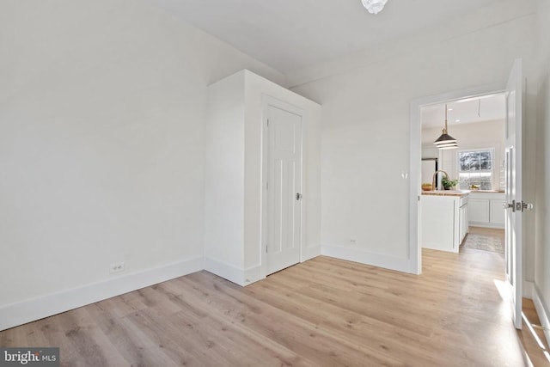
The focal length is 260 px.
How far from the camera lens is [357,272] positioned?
322 cm

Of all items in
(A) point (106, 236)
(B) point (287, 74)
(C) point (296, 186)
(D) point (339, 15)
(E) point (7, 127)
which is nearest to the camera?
(E) point (7, 127)

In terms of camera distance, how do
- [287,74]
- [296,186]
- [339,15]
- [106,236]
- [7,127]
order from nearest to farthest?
[7,127] < [106,236] < [339,15] < [296,186] < [287,74]

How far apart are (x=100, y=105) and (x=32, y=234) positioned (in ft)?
4.08

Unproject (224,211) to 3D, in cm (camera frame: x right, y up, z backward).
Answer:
(-60, -33, -306)

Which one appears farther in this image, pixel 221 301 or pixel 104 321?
pixel 221 301

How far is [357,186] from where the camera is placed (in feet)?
12.2

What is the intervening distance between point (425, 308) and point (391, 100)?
8.23 feet

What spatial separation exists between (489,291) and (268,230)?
242 centimetres

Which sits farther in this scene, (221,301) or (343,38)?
(343,38)

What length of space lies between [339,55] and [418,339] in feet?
11.9

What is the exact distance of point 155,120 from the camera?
2.83m

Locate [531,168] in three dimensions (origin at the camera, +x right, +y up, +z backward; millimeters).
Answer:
(2463, 140, -2457)

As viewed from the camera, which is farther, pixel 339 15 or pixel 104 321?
pixel 339 15

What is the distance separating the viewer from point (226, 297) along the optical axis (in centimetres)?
250

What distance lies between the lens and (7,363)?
63.2 inches

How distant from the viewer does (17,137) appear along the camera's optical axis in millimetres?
2014

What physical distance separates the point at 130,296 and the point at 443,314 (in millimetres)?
2873

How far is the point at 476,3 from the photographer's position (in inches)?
106

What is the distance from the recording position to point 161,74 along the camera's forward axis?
2887 millimetres

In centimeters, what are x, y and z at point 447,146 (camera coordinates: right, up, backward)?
(394, 84, -585)

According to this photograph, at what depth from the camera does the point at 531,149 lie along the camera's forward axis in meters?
2.46

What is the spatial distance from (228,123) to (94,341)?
232 cm
